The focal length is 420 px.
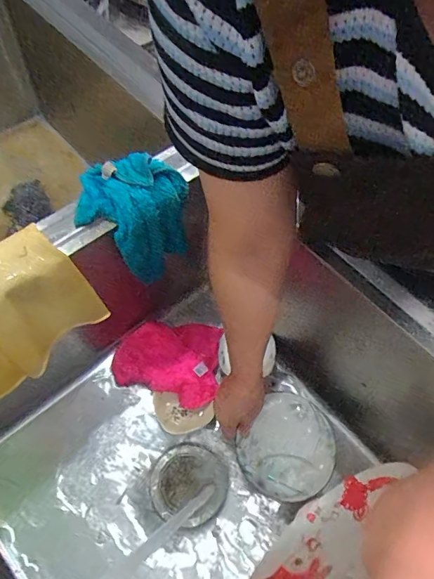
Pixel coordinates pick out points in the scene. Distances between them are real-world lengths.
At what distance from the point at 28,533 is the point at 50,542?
0.032 metres

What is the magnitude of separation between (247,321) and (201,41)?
0.310 m

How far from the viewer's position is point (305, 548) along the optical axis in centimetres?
42.2

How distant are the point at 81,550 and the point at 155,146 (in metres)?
0.881

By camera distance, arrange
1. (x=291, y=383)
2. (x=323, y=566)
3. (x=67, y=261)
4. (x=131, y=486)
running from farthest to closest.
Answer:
(x=291, y=383)
(x=131, y=486)
(x=67, y=261)
(x=323, y=566)

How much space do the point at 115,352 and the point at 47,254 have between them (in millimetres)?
269

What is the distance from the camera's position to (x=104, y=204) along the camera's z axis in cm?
48.1

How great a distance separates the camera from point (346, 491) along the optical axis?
1.425ft

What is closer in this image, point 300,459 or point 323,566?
point 323,566

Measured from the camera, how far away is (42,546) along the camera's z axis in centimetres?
56.4

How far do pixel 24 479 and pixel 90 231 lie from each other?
0.382 m

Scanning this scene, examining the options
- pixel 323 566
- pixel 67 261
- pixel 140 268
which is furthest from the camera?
pixel 140 268

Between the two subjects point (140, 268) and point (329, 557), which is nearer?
point (329, 557)

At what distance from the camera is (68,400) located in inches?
25.77

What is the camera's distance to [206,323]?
2.423ft

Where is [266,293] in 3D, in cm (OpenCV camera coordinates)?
(5.3, 0.4, 45.1)

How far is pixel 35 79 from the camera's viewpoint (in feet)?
2.869

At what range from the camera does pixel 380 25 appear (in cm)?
19.6

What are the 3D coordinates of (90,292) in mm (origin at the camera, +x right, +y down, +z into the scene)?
(-151, 4, 503)

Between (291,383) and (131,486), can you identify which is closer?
(131,486)

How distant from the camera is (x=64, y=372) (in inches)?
24.91

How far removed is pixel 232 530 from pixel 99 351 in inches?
12.91

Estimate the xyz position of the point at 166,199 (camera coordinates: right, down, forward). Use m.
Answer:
(-0.060, -0.108, 0.506)
